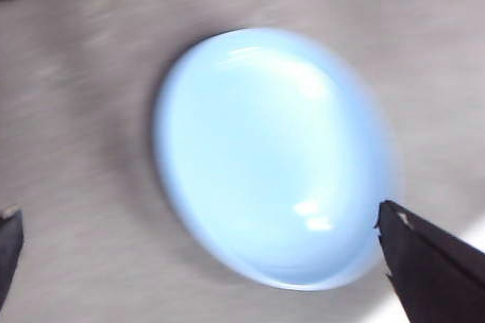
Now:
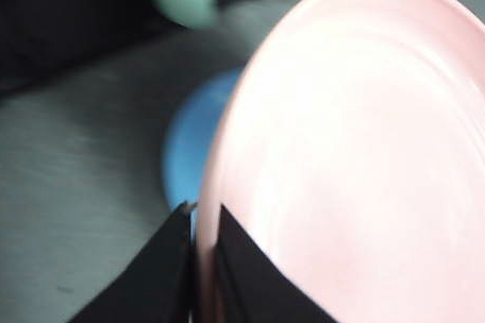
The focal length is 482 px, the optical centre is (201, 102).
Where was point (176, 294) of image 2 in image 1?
on the gripper
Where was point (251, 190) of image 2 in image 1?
moved
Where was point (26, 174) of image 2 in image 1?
out of view
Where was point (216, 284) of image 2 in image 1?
on the gripper
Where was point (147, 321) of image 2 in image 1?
on the gripper
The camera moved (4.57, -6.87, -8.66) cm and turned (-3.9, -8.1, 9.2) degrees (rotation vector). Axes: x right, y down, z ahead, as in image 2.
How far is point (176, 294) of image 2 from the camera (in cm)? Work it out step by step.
Match in image 1: it moves with the camera, so can't triangulate
Depth by eye ≈ 8.4 cm
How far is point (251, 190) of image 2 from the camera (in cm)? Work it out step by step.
Match in image 1: it moved, so can't triangulate
Depth by eye ≈ 14.6 cm
